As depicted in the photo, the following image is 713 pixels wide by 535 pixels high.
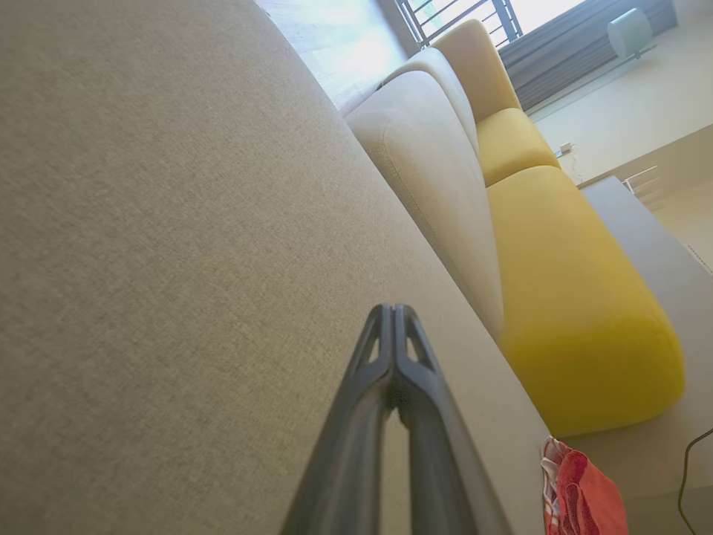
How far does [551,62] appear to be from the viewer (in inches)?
121.86

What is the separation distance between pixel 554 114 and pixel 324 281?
3.256 meters

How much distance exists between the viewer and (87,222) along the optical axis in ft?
0.505

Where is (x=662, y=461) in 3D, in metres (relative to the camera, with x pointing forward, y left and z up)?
(0.735, -0.673, -0.431)

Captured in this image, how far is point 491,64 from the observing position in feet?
7.992

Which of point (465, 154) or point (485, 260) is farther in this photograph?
point (465, 154)

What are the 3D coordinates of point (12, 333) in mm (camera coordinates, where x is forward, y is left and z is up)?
(125, 113, -22)

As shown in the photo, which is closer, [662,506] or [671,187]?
[662,506]

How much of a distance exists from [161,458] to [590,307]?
88.2 centimetres

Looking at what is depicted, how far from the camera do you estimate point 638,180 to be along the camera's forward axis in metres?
1.729

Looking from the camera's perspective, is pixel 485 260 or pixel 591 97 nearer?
pixel 485 260

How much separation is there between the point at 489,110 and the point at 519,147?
3.255ft

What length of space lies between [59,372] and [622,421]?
1.021 m

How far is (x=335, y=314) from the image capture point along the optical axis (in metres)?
0.245

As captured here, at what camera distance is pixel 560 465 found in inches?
18.01

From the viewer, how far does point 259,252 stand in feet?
0.708

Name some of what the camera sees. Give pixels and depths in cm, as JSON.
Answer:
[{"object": "garment", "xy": [582, 494], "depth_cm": 41.9}]

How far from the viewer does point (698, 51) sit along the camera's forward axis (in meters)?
2.193
